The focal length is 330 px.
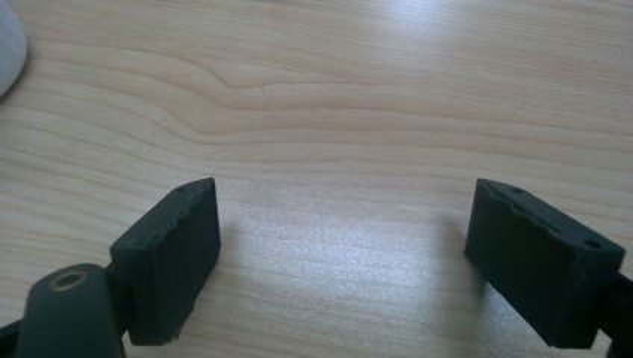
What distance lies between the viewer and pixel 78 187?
0.115 meters

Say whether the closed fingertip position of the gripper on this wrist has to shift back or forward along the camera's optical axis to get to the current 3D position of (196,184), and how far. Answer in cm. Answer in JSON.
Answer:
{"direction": "back", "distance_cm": 2.8}

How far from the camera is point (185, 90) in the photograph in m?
0.136

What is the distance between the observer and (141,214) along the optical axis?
0.111 m

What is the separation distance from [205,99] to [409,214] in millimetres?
93

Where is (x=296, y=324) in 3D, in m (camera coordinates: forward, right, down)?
(0.094, -0.006, 0.043)

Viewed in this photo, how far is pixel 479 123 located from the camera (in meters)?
0.128

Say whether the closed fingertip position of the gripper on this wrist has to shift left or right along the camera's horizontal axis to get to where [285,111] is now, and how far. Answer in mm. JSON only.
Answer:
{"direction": "left", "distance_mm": 21}

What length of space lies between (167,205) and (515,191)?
0.083 metres

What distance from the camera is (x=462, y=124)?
0.128 m

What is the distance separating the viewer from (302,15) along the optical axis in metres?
0.159

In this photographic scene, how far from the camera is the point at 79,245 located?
105mm

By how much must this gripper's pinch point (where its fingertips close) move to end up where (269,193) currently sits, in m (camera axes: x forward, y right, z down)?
(0.002, -0.025, -0.001)

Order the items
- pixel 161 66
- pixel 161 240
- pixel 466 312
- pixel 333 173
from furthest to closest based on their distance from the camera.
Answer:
pixel 161 66 → pixel 333 173 → pixel 466 312 → pixel 161 240

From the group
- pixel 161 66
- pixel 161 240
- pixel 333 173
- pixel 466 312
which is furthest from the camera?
pixel 161 66

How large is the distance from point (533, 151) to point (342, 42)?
0.092 metres

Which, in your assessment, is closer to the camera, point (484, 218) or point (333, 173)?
point (484, 218)

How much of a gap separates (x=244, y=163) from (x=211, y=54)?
0.061 meters

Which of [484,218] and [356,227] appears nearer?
[484,218]

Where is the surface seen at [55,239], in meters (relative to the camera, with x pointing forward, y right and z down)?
(0.106, -0.086, 0.020)

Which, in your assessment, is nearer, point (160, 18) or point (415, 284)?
point (415, 284)

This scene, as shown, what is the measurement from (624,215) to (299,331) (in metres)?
0.116

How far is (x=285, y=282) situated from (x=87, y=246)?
0.217 feet

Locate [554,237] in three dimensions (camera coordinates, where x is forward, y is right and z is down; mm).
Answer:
(62, 46, 11)

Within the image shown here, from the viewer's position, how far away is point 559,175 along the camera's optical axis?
0.117 meters

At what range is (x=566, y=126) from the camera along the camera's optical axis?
12.7cm

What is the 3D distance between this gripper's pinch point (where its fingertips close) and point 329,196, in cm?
0.4
